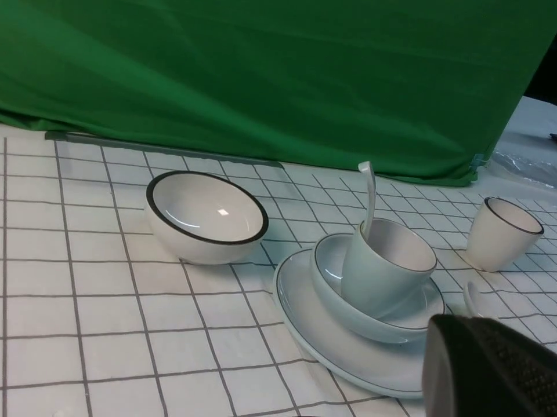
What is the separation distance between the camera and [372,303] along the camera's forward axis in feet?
1.49

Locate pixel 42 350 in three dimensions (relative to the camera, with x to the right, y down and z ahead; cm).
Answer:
(-15.7, 9.4, 34.7)

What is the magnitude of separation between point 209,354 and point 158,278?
87 millimetres

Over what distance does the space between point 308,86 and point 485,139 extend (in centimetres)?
37.0

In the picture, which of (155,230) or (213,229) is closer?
(155,230)

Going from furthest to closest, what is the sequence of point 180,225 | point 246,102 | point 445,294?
1. point 246,102
2. point 445,294
3. point 180,225

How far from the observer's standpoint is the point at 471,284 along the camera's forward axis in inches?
23.12

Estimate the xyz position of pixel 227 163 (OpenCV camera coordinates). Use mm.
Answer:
(-65, -58, 663)

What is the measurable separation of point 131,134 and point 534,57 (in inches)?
24.50

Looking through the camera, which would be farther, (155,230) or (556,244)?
(556,244)

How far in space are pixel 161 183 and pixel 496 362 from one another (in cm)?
41.2

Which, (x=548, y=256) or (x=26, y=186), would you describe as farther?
(x=548, y=256)

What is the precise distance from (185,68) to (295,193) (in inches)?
7.86

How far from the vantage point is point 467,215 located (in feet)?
2.65

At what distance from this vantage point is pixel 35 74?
1.783 ft

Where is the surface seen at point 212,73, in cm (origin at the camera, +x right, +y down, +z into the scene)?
(-7.9, -16.0, 62.2)

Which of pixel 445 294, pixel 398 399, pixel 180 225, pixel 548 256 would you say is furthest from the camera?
pixel 548 256

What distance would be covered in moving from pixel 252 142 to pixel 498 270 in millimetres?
358

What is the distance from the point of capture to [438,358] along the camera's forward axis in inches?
3.91

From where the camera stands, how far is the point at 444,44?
0.74 meters

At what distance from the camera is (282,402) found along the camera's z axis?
1.253 feet

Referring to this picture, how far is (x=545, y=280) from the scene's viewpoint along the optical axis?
71.6 centimetres

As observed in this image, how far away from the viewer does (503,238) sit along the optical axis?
0.64 m
